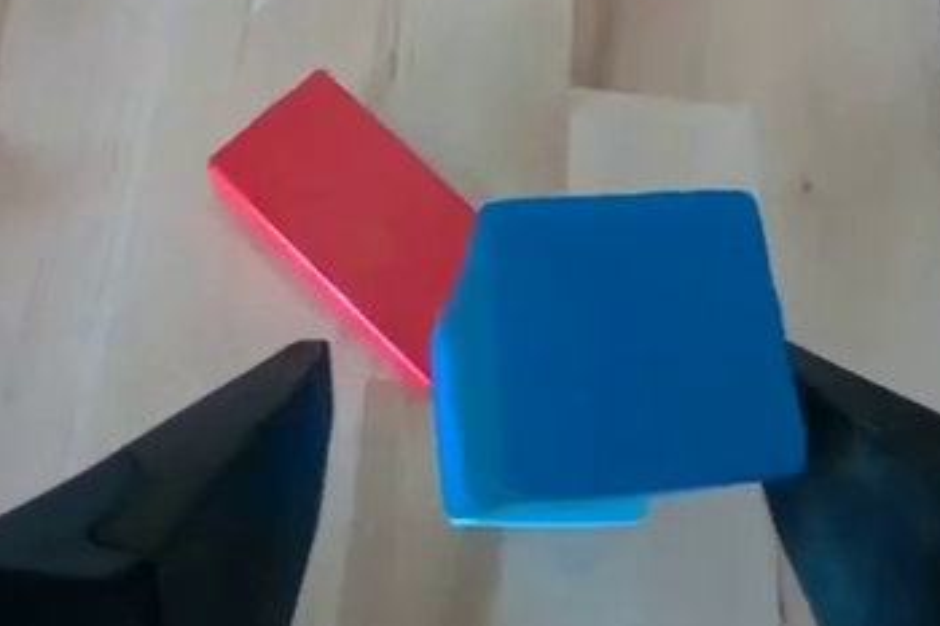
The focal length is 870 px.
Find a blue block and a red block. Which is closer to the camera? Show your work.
Blue block: pixel (616, 396), depth ≈ 8.3 cm
Red block: pixel (318, 173), depth ≈ 16.8 cm
Comparison: 8.3 < 16.8
Closer: blue block
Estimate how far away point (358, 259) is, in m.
0.163
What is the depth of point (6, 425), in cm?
16.0
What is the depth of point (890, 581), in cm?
7.8
